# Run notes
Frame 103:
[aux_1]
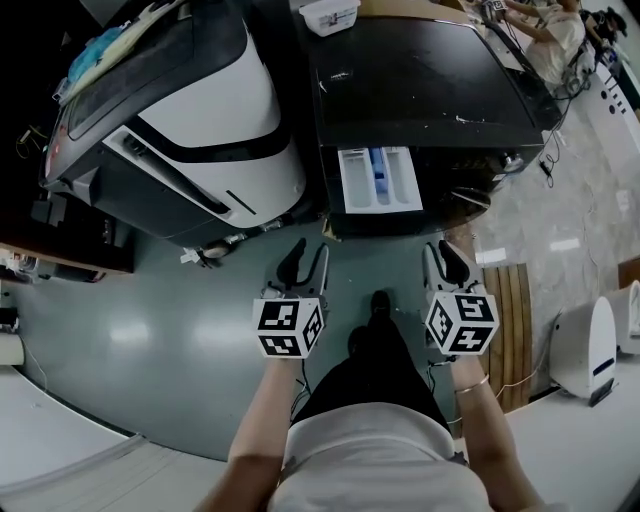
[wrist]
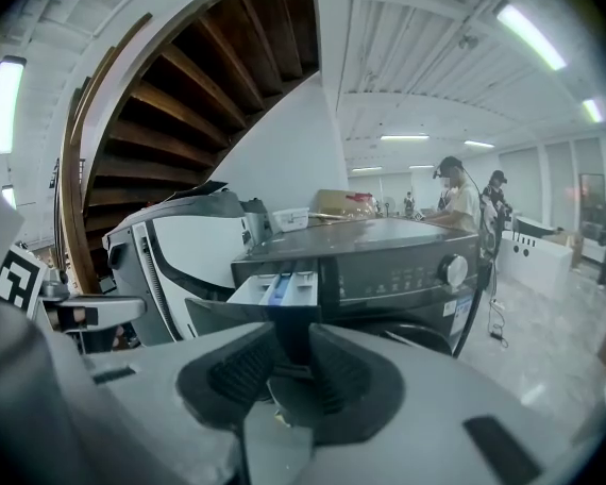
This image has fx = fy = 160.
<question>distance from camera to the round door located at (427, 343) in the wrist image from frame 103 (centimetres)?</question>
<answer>Around 26.6 cm</answer>
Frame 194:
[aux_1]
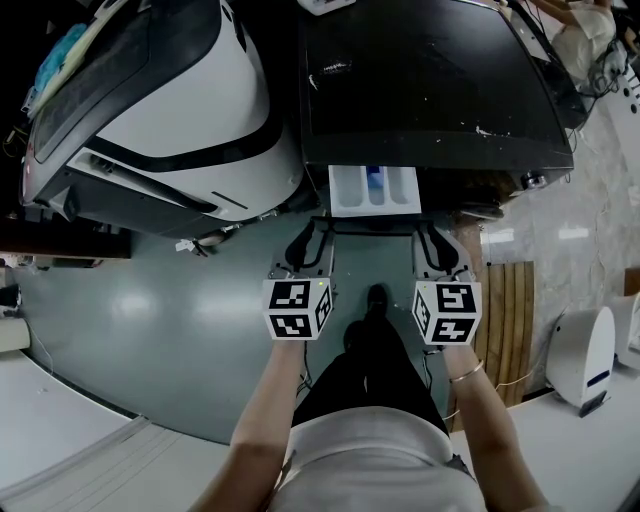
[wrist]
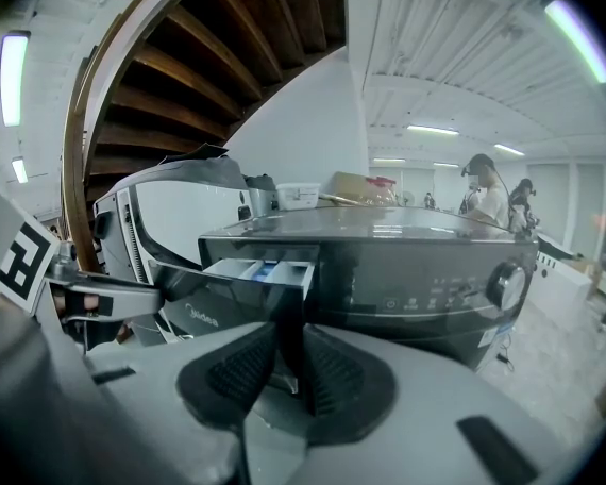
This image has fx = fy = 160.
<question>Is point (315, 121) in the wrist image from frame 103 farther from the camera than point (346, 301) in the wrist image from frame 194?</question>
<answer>Yep</answer>
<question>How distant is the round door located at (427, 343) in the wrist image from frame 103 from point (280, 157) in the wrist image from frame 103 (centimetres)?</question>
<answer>Around 180.0 cm</answer>
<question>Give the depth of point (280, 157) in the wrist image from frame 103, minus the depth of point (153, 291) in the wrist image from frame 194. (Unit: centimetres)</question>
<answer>143.9 cm</answer>
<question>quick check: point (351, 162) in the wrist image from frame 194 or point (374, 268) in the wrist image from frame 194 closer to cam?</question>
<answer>Point (374, 268) in the wrist image from frame 194</answer>
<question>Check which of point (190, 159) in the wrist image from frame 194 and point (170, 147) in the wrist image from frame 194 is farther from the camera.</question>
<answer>Point (170, 147) in the wrist image from frame 194</answer>
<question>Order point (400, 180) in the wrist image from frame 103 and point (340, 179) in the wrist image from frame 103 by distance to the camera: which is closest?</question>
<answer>Point (340, 179) in the wrist image from frame 103</answer>
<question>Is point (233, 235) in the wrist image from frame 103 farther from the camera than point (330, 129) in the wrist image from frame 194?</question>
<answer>Nope</answer>
